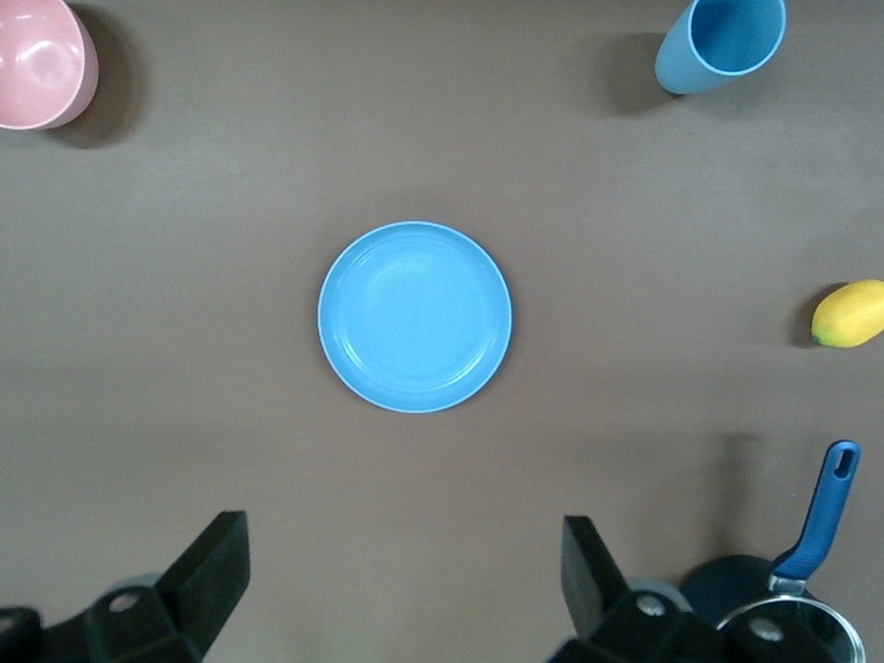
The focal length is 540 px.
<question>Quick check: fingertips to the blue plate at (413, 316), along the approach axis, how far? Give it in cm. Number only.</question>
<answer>41.0</answer>
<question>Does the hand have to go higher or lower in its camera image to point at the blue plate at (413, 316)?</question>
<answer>up</answer>
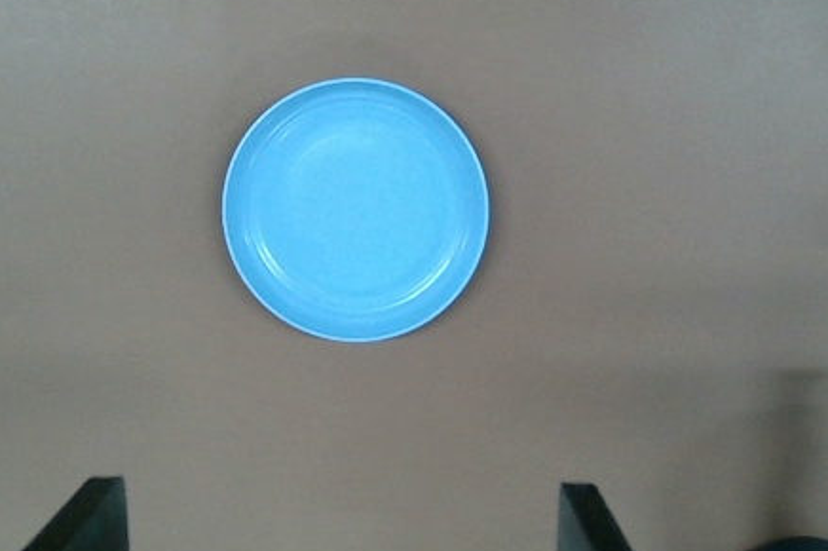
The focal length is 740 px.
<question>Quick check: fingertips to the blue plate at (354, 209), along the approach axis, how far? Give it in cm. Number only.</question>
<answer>41.0</answer>
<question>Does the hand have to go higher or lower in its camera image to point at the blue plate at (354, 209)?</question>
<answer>up</answer>
